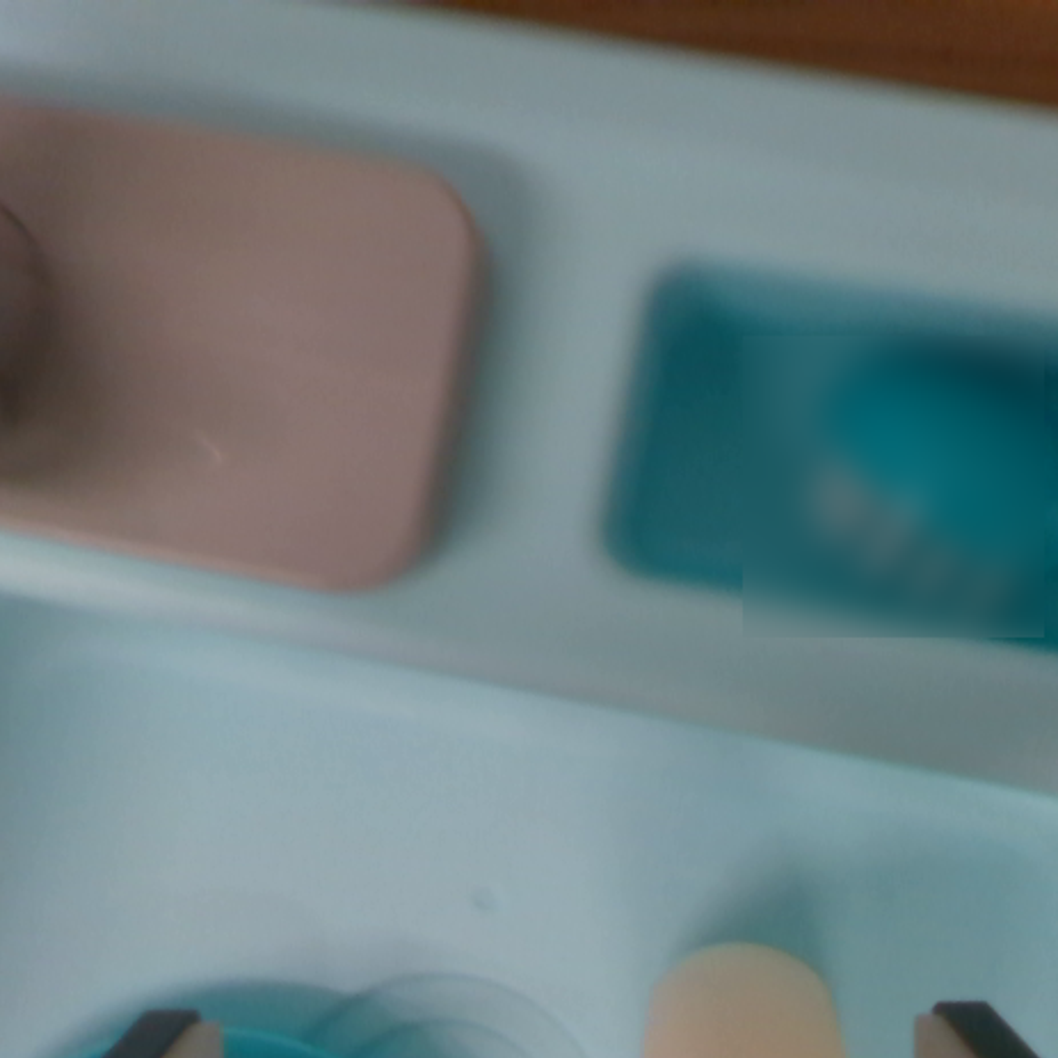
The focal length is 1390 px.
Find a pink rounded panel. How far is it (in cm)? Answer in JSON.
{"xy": [231, 330], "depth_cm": 15.5}
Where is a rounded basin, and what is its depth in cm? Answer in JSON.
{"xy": [403, 848], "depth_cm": 23.3}
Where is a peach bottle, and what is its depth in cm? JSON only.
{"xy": [746, 1027], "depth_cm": 18.6}
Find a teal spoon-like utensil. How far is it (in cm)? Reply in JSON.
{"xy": [951, 492], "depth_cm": 17.4}
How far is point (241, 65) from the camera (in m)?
0.169
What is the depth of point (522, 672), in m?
0.169
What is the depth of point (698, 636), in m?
0.167
